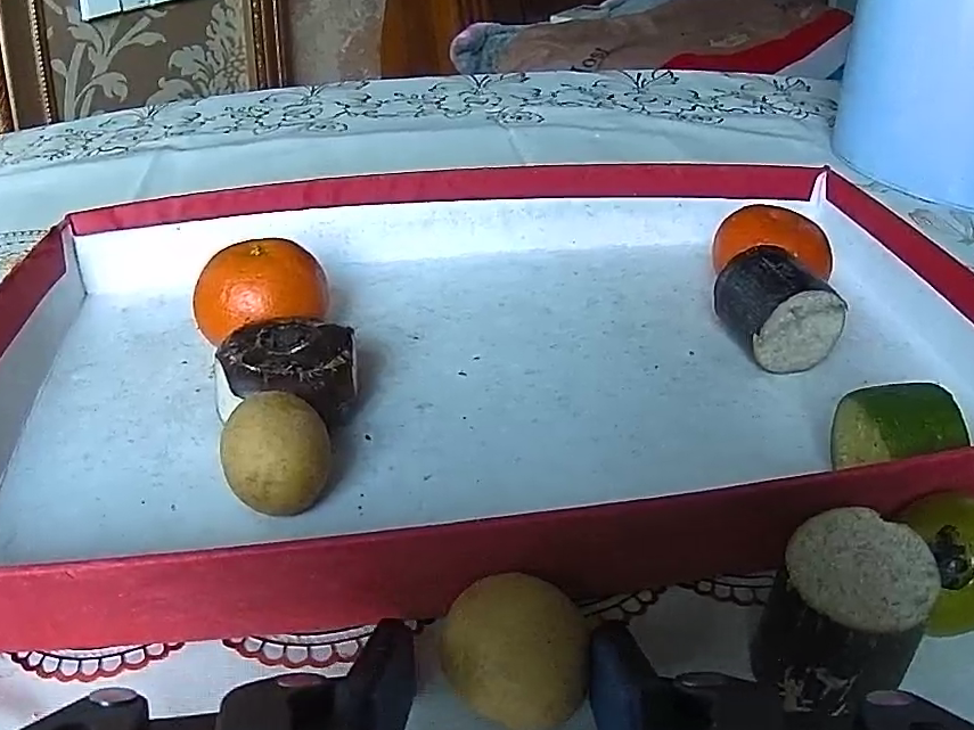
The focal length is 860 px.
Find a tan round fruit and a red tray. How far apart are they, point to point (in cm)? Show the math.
Tan round fruit: pixel (516, 647), depth ≈ 14.8 cm
Red tray: pixel (191, 590), depth ≈ 15.6 cm
Gap across the image ≈ 6.3 cm
Depth gap = 15.6 - 14.8 = 0.8 cm
Distance = √(gap across the image² + depth gap²) = √(6.3² + 0.8²) = 6.4 cm
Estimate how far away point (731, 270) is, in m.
0.262
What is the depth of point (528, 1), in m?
1.241
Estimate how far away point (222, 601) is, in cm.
16.0
